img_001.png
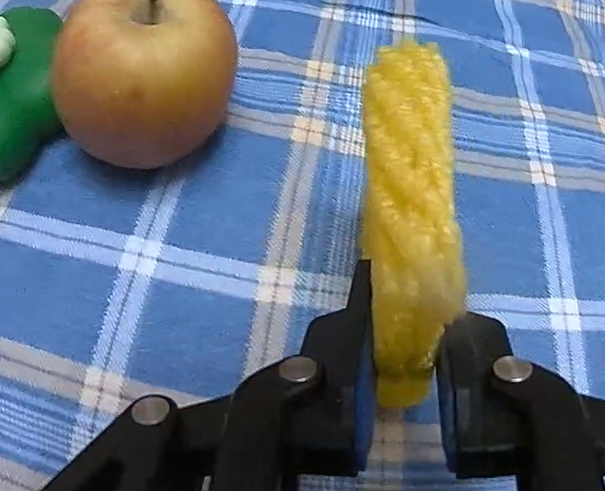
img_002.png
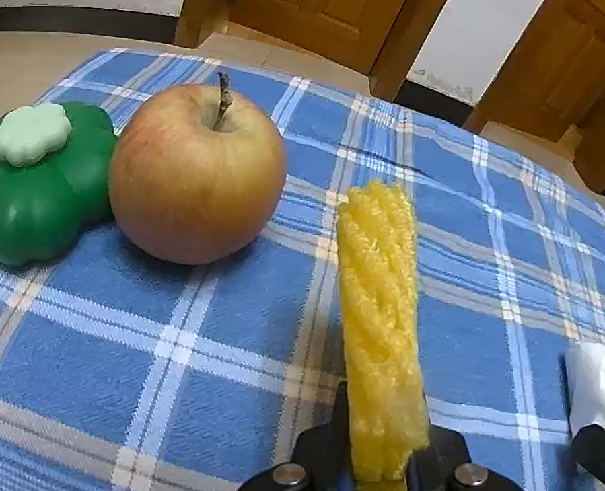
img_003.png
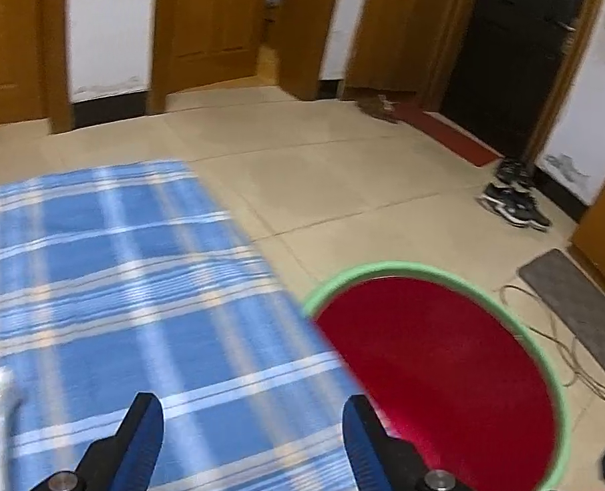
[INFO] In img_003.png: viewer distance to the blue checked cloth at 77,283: 9.6 inches.
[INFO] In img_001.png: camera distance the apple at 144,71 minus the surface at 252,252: -1.1 inches.
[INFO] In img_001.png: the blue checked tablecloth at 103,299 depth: 5.9 inches.
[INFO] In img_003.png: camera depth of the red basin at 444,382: 16.0 inches.
